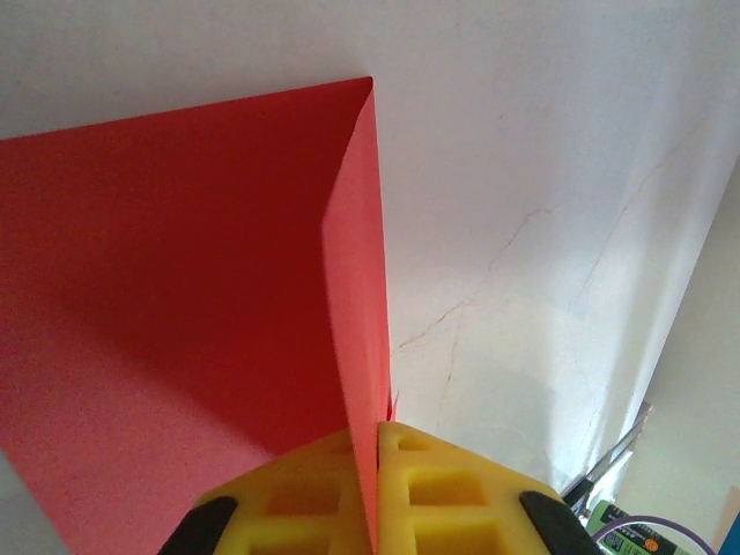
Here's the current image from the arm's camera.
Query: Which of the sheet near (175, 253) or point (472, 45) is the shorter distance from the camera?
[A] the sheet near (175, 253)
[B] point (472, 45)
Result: [A]
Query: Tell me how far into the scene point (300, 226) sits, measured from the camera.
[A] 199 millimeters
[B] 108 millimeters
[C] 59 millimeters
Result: [B]
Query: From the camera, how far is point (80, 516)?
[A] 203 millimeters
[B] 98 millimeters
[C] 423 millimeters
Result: [B]
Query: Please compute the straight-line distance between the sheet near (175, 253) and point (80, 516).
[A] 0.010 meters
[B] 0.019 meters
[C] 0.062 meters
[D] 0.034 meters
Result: [C]
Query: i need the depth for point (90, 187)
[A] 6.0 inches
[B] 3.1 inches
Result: [B]
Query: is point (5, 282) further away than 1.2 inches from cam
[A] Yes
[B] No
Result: [A]
